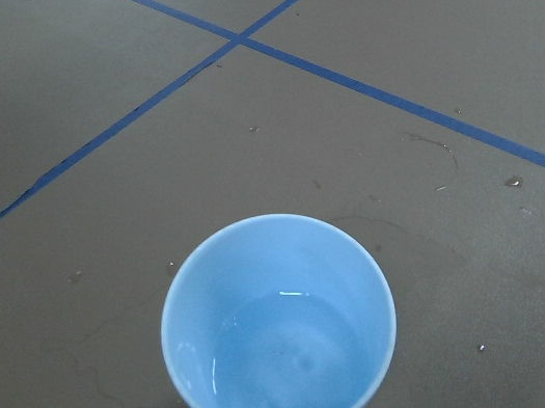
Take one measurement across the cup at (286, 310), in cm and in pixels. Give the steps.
Real size ~ 7.8 cm
Opposite edges: (163, 310), (393, 310)
Apparent size = 393 - 163 = 230 px
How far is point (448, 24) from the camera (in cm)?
39.3
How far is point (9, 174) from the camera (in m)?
0.339
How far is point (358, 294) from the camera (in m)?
0.182
